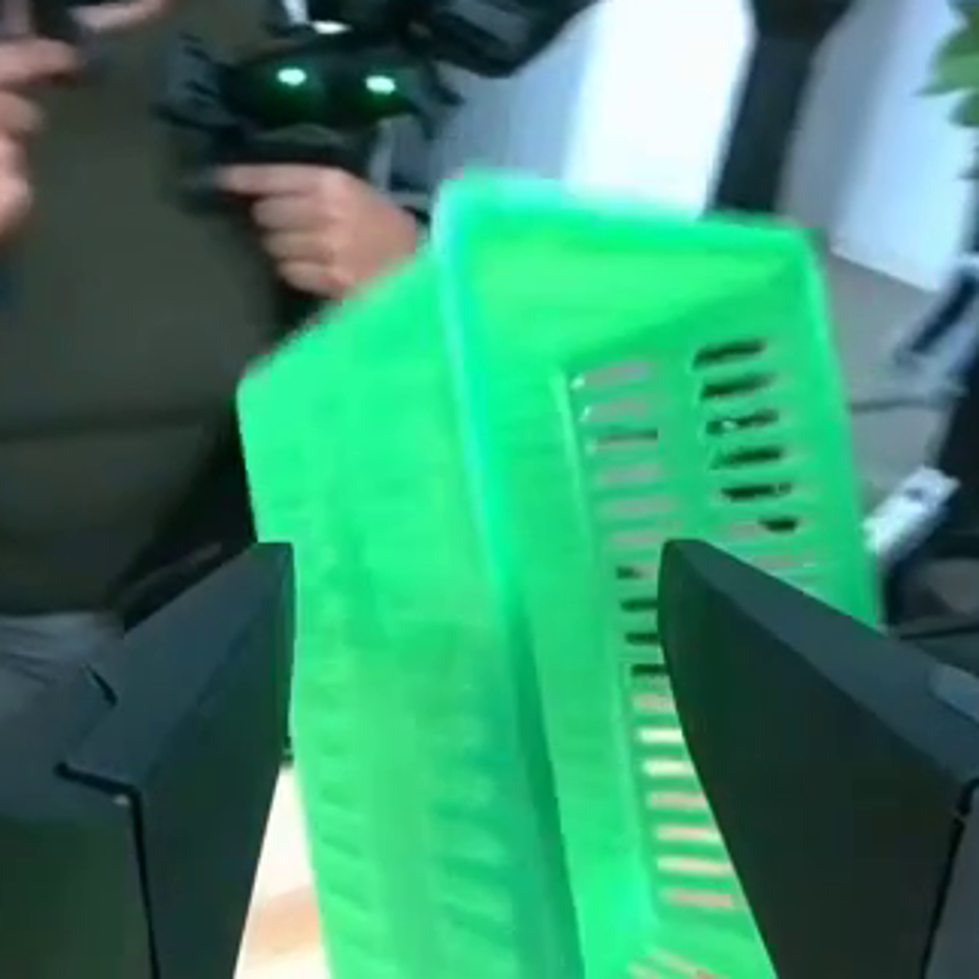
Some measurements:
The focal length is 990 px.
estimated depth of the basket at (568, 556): 0.20 m
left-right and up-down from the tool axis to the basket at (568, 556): right by 0.02 m and down by 0.04 m
